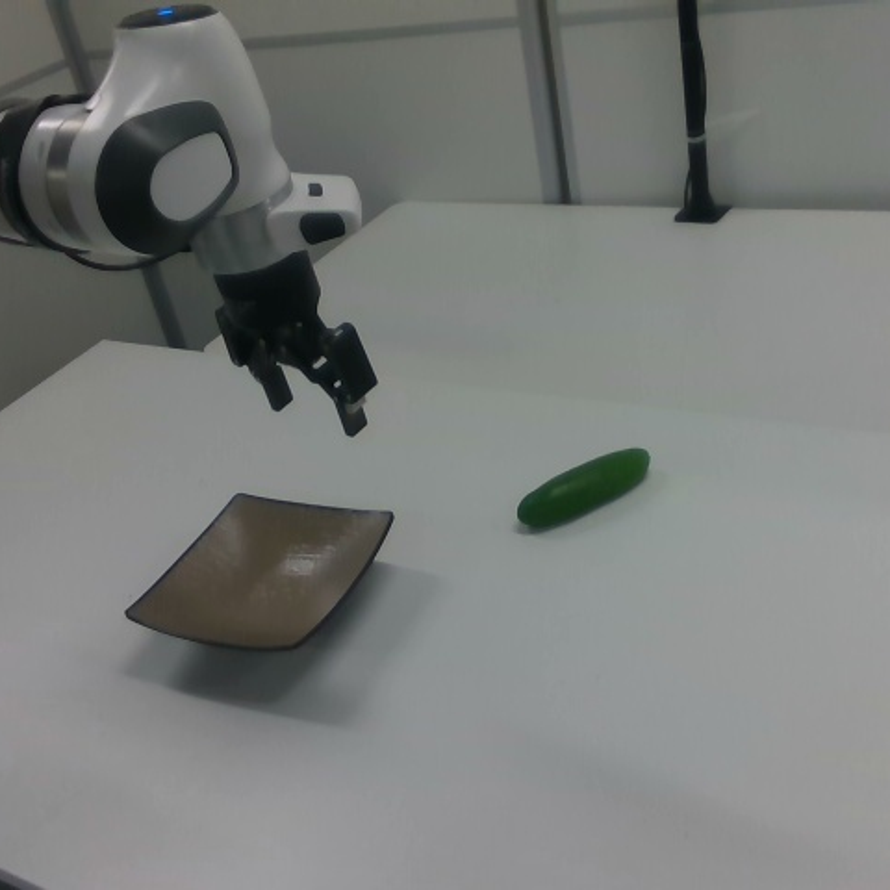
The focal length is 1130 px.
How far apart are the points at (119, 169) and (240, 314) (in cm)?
18.8
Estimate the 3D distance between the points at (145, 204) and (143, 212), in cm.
0.5
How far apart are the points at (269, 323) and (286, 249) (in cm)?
6.5
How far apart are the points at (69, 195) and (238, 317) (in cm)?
18.5
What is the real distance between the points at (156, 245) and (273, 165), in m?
0.12
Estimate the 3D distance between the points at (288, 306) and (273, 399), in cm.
14.0
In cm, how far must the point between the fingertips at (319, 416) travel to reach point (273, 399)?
4.6
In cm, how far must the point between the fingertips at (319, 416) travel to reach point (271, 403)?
4.7
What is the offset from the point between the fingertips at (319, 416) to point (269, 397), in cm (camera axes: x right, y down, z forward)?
-4.5, -1.6, 1.0
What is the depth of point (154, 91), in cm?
71.8
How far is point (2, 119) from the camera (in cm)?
75.2
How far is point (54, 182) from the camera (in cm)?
71.1
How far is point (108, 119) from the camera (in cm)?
70.3
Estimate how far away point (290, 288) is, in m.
0.85
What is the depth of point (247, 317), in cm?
86.1
